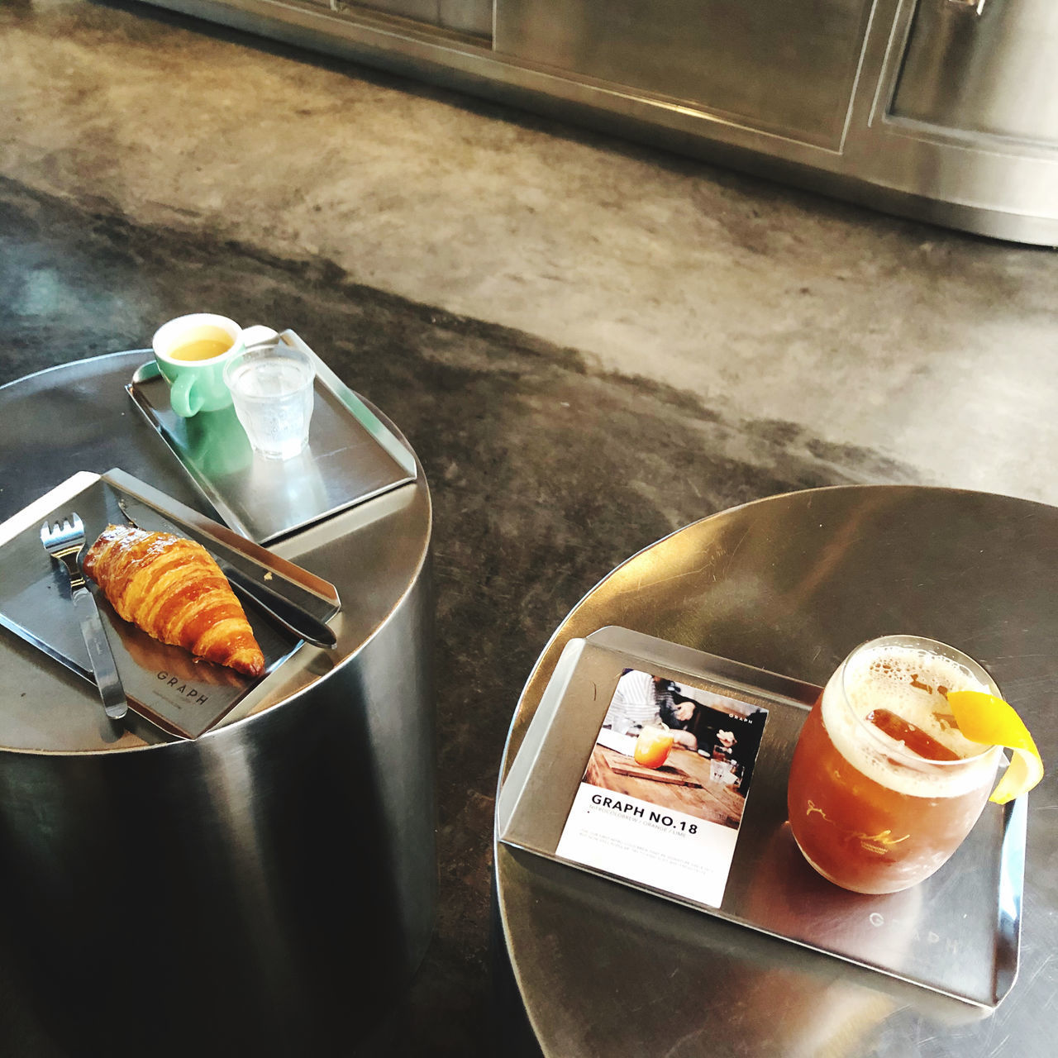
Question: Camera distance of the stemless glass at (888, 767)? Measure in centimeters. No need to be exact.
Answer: 70 cm

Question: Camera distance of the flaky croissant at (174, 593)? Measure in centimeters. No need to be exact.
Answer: 86 cm

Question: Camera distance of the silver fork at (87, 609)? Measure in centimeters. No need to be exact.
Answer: 88 cm

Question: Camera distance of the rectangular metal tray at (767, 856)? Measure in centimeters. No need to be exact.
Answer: 77 cm

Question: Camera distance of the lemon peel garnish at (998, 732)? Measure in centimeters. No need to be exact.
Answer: 68 cm

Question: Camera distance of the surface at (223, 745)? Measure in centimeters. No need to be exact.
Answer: 85 cm

